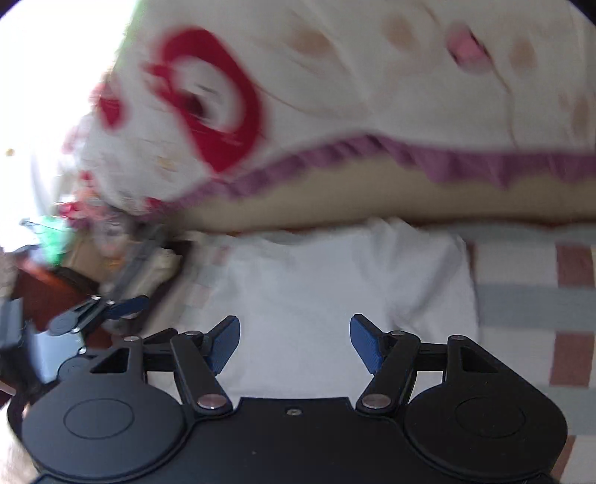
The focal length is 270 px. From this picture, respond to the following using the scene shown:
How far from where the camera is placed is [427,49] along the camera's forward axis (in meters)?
0.167

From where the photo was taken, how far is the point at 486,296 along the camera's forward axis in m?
0.320

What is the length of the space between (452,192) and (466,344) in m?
0.339

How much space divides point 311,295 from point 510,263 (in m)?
0.338

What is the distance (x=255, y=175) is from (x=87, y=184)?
928 millimetres

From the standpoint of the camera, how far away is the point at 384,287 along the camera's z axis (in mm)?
404

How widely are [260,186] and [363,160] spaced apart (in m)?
0.175

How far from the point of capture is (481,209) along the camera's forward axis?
1.122 feet

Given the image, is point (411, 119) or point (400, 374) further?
point (411, 119)

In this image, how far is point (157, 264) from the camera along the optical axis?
73.9 cm

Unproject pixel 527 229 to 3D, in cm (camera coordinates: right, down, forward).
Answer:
(36.6, -4.8, 30.9)

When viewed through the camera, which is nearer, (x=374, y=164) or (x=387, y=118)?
(x=387, y=118)

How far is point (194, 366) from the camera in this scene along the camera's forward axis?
0.072 meters

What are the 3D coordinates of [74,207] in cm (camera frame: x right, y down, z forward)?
(-91.7, -22.9, 94.0)

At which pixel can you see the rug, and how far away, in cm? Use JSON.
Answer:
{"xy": [522, 298], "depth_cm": 28.3}

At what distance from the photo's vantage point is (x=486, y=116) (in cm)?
19.2

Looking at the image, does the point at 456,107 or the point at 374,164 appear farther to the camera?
the point at 374,164

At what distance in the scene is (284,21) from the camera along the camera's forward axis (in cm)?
19.4
